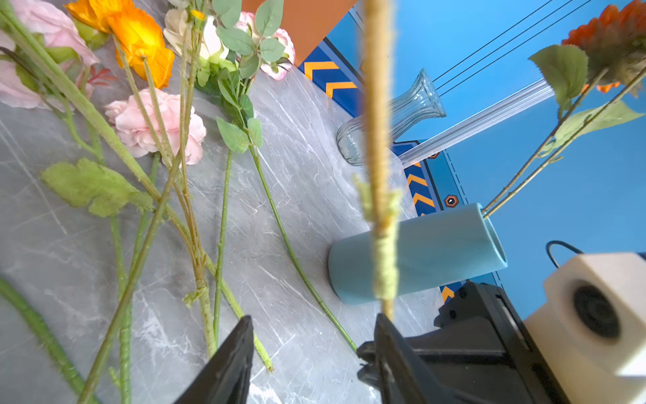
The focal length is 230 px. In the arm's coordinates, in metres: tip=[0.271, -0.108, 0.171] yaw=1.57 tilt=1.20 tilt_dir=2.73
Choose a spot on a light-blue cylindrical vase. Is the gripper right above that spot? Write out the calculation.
Light-blue cylindrical vase: at (449, 248)
Going straight down, the gripper lands at: (171, 341)
Offset right in the image ≈ 0.202 m
Offset up in the image ≈ 0.080 m
Image right, in the arm's axes = (cos(yaw), sin(yaw)) = (cos(1.57), sin(1.57)) = (0.001, 1.000)
Image up, in the arm's axes = (-sin(yaw), cos(yaw)) = (-1.000, 0.001)
Move = offset right × image right + offset up × image up = 0.202 × (0.001, 1.000) + 0.080 × (-1.000, 0.001) = (-0.080, 0.202) m
New position = tip + move = (0.271, -0.108) + (-0.080, 0.202) = (0.191, 0.094) m
Length of the move = √((-0.080)² + 0.202²) = 0.217 m
Lined up (within 0.02 m)? 0.217 ≥ 0.02, so no
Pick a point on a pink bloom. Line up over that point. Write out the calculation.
Pink bloom: at (122, 111)
Going straight down, the gripper lands at: (171, 341)
Offset right in the image ≈ -0.097 m
Offset up in the image ≈ 0.155 m
Image right, in the arm's axes = (cos(yaw), sin(yaw)) = (cos(1.57), sin(1.57)) = (0.001, 1.000)
Image up, in the arm's axes = (-sin(yaw), cos(yaw)) = (-1.000, 0.001)
Move = offset right × image right + offset up × image up = -0.097 × (0.001, 1.000) + 0.155 × (-1.000, 0.001) = (-0.155, -0.097) m
New position = tip + move = (0.271, -0.108) + (-0.155, -0.097) = (0.116, -0.205) m
Length of the move = √((-0.155)² + (-0.097)²) = 0.183 m
Lined up before the move (within 0.02 m)? 0.183 ≥ 0.02, so no
